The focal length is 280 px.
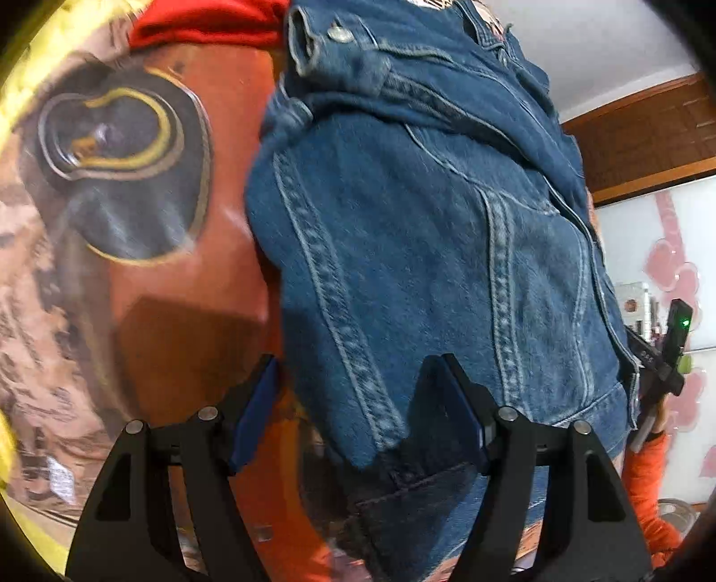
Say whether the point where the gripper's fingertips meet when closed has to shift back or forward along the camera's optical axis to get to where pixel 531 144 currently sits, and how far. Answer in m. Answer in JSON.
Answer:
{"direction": "forward", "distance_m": 0.042}

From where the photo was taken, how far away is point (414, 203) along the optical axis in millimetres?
121

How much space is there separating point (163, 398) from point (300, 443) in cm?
6.2

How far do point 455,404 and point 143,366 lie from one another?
0.398 feet

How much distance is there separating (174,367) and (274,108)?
150mm

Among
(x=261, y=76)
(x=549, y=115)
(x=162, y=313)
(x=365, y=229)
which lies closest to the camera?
(x=162, y=313)

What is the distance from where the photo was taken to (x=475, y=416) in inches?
2.80

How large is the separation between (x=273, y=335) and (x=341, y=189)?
74 mm

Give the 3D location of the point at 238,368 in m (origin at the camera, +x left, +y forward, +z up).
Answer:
(0.052, 0.106, -0.034)

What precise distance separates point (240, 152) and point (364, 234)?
82 millimetres

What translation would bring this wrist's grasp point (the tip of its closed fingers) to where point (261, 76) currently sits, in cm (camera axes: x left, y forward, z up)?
(6.9, 1.1, 18.4)

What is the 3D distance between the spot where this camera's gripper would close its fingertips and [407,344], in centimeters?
3.3

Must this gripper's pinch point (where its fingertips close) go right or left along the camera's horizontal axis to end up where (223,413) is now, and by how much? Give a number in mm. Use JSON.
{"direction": "left", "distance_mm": 42}

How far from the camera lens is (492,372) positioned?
10.6 centimetres

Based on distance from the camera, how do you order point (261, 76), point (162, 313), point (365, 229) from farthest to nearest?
point (261, 76)
point (365, 229)
point (162, 313)

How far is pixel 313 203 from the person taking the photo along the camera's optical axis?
0.12 m

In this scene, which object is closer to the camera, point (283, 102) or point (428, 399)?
point (428, 399)

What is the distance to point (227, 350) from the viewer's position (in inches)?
4.13

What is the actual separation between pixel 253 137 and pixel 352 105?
59mm

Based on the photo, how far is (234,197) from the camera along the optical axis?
0.385ft

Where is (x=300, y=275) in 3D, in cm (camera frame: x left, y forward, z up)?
(2.4, 11.3, 0.6)

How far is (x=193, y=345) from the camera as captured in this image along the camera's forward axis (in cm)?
9.7

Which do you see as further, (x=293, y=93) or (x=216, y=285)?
(x=293, y=93)

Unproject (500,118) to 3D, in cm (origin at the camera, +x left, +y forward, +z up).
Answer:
(-10.7, 15.8, 12.9)

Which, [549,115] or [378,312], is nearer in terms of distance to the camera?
[378,312]

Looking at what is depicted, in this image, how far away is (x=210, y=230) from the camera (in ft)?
0.35

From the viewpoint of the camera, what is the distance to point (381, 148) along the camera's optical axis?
126 mm
